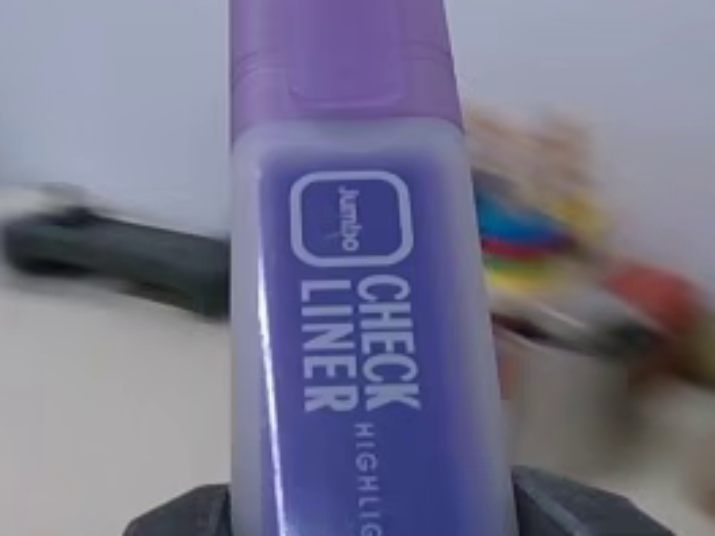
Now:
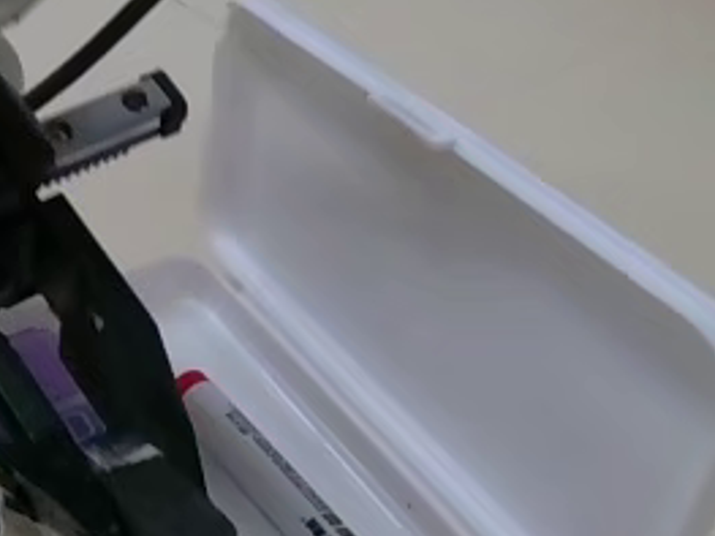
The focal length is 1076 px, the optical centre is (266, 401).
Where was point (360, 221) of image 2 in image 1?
out of view
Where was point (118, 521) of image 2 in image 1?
out of view
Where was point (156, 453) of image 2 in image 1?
out of view
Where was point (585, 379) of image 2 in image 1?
out of view
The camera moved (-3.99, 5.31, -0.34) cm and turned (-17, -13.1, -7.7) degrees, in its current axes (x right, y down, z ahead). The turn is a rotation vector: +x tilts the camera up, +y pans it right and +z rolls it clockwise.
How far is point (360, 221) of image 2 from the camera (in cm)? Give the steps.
In image 1: out of view, so can't triangulate
Depth by eye ≈ 28.2 cm
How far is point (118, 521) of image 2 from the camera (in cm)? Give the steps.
In image 1: out of view, so can't triangulate
Depth by eye ≈ 20.0 cm
